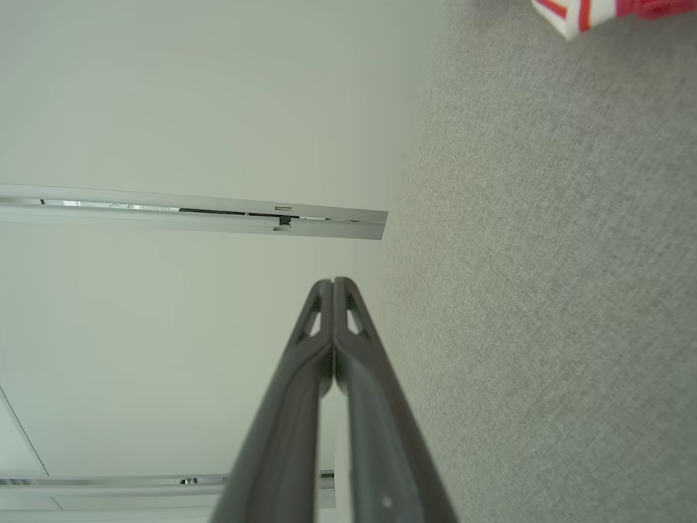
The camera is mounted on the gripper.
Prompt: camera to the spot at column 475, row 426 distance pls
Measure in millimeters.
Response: roughly 217 millimeters

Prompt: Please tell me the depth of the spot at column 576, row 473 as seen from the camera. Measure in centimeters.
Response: roughly 15.3 centimeters

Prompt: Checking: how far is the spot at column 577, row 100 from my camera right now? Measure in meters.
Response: roughly 0.164 meters

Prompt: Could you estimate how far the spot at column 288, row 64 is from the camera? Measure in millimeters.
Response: roughly 624 millimeters

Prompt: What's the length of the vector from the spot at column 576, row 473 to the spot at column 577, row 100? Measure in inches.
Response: roughly 6.3 inches

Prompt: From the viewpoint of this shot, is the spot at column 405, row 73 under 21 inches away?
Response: no

